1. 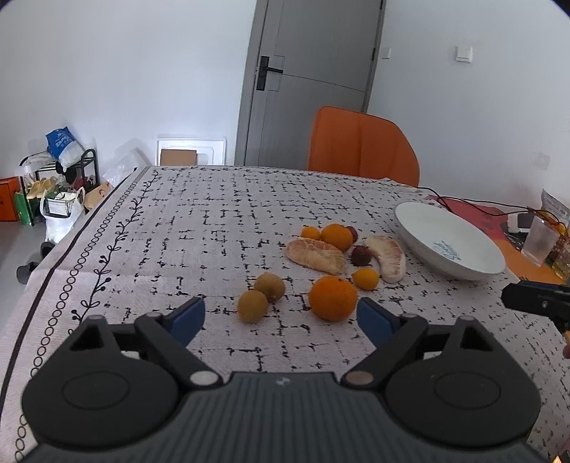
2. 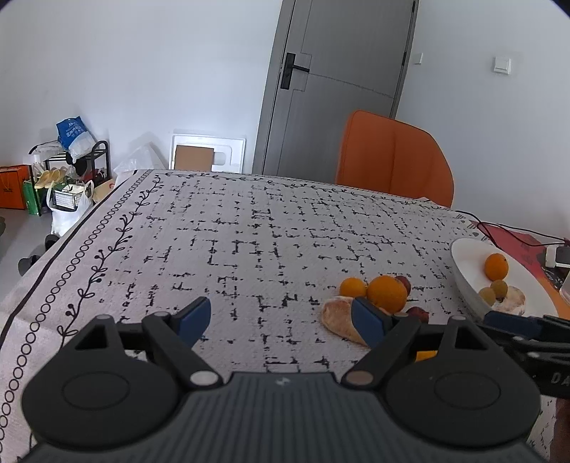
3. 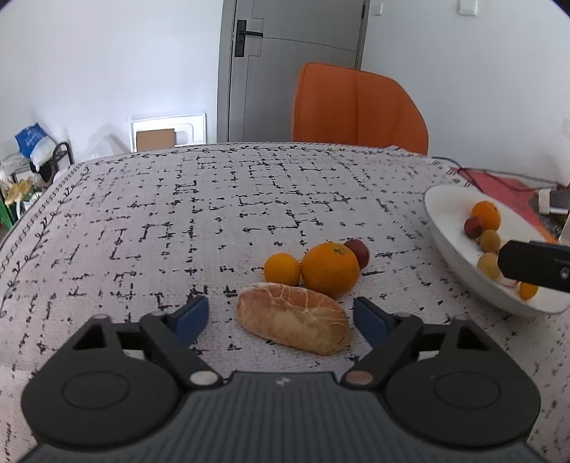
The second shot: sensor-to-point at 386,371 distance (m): 0.061
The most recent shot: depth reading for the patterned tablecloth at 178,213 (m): 0.236
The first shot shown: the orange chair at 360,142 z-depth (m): 0.881
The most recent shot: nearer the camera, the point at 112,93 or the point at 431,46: point at 431,46
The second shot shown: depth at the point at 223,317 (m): 0.194
